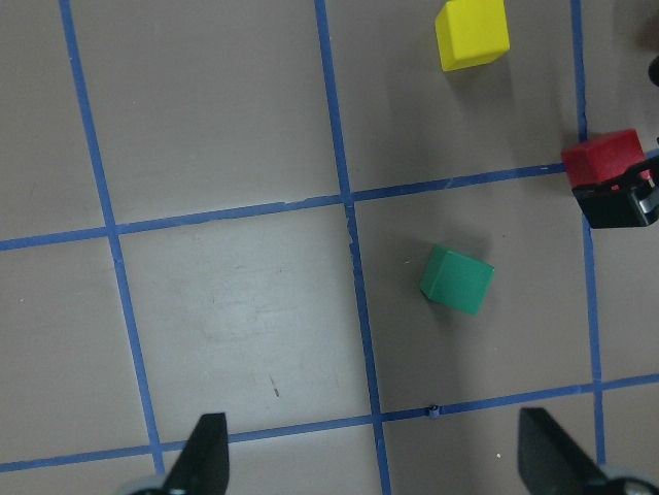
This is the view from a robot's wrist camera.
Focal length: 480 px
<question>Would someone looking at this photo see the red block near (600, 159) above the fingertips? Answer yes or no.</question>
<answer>Yes.</answer>
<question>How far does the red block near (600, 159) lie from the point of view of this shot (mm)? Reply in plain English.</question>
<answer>From the lens, the red block near (600, 159) is about 430 mm away.</answer>
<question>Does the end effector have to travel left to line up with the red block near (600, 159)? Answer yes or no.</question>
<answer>no</answer>
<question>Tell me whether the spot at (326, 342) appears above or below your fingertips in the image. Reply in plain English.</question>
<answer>In the image, the spot at (326, 342) is above the fingertips.</answer>
